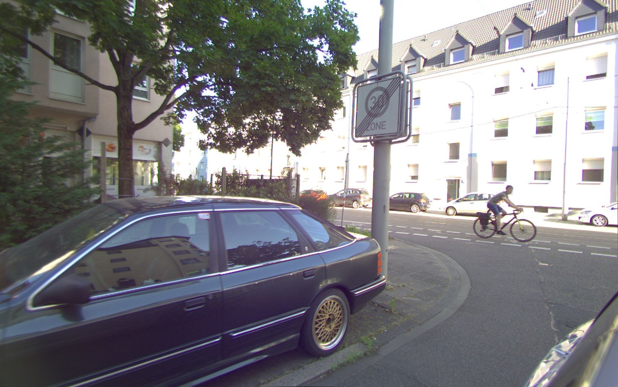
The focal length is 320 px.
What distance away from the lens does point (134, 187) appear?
26.2 ft

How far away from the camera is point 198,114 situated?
435 inches

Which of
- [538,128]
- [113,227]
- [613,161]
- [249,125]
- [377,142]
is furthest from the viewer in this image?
[377,142]

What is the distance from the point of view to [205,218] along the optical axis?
232 cm

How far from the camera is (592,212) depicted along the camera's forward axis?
16.9 m

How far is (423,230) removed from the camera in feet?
39.5

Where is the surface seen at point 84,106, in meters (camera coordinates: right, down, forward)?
(-7.64, -2.78, 11.09)

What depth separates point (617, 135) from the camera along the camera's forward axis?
18833 millimetres

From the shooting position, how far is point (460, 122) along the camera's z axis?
24781 millimetres

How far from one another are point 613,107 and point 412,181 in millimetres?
13032

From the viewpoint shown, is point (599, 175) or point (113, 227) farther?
point (599, 175)

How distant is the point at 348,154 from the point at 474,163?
16909 millimetres

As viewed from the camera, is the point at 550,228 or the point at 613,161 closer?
the point at 550,228

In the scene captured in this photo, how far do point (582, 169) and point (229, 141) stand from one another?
21867 millimetres

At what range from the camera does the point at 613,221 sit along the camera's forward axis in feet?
53.5

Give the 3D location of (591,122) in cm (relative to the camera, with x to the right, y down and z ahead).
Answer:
(2084, -471, 2321)

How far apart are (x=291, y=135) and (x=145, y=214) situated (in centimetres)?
538

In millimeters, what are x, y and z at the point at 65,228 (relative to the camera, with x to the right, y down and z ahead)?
(-1743, 272, 2324)

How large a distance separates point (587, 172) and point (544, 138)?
5.52 metres

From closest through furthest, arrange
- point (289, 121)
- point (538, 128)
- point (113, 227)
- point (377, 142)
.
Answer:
point (113, 227), point (289, 121), point (538, 128), point (377, 142)

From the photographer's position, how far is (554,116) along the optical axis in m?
21.3

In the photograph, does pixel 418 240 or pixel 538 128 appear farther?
pixel 538 128

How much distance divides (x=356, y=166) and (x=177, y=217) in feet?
96.8
